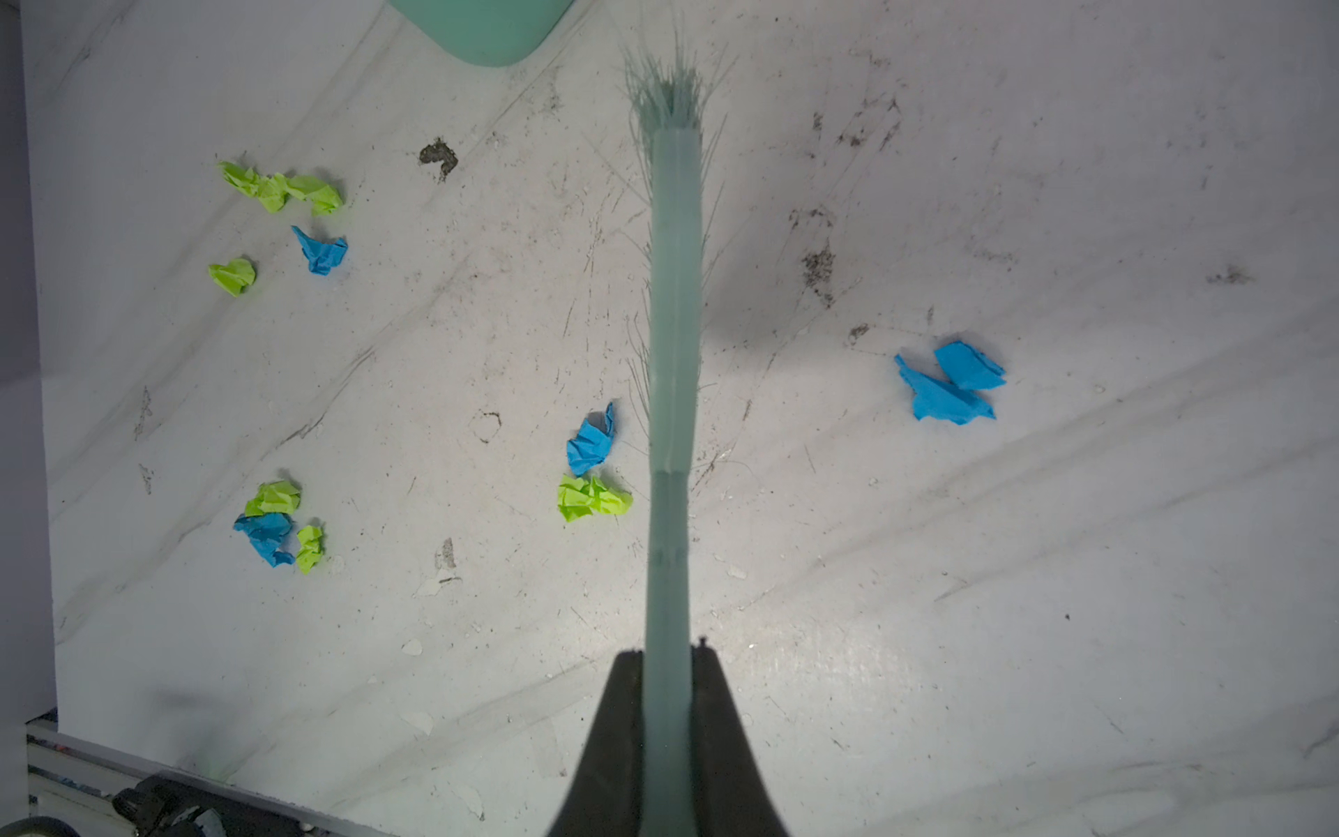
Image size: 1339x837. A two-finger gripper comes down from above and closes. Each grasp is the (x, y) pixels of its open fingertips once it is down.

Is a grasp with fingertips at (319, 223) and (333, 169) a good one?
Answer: Yes

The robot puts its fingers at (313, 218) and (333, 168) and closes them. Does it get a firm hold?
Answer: Yes

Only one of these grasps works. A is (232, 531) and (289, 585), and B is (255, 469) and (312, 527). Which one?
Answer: B

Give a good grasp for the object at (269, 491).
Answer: [[275, 469], [289, 577]]

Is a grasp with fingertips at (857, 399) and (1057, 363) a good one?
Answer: Yes

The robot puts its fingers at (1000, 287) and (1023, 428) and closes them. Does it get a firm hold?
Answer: No

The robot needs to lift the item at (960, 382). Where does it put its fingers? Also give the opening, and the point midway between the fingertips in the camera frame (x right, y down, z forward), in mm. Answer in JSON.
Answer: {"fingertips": [[948, 304], [951, 459]], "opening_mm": 66, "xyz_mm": [132, -10, 215]}

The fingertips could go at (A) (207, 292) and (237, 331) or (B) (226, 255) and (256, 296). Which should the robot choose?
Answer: B

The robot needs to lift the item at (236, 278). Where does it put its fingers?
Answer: [[227, 250], [254, 301]]

